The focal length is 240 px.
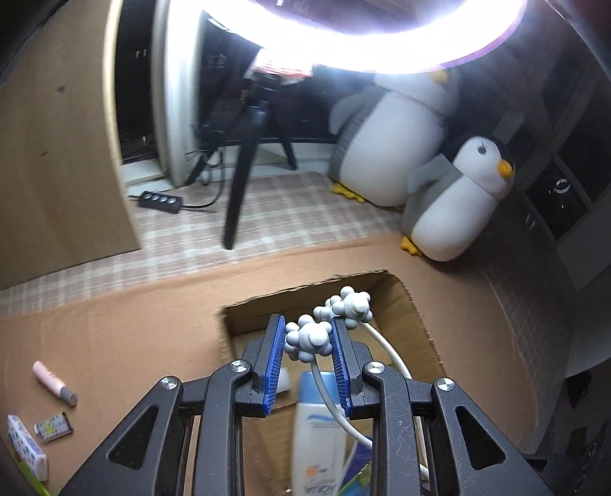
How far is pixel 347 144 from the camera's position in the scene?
0.32 meters

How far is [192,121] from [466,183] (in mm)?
362

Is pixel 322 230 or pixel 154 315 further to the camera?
pixel 322 230

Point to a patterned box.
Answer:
(26, 445)

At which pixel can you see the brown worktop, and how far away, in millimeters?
(113,335), 175 millimeters

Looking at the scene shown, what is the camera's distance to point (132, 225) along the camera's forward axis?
0.21 metres

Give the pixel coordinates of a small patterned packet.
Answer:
(53, 427)

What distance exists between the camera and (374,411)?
0.06 meters

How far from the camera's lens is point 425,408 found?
60 mm

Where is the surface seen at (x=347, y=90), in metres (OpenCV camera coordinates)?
(0.063, -0.262, 0.291)

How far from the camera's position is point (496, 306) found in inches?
13.25

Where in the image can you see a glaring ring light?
(382, 39)

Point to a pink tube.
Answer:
(55, 386)

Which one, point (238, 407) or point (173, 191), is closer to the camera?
point (238, 407)

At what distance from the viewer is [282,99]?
316mm

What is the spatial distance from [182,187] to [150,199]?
5.3cm

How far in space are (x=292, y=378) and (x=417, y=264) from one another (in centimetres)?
24.7

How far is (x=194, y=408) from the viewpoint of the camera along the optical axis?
0.06 metres

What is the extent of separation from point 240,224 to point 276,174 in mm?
125

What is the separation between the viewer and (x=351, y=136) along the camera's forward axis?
1.029 feet

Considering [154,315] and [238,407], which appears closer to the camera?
[238,407]

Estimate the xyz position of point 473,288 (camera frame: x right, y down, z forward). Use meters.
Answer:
(0.297, 0.049, 0.342)

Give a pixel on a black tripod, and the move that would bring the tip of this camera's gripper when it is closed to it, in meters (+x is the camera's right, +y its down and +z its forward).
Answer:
[243,160], offset (-0.066, -0.140, 0.096)
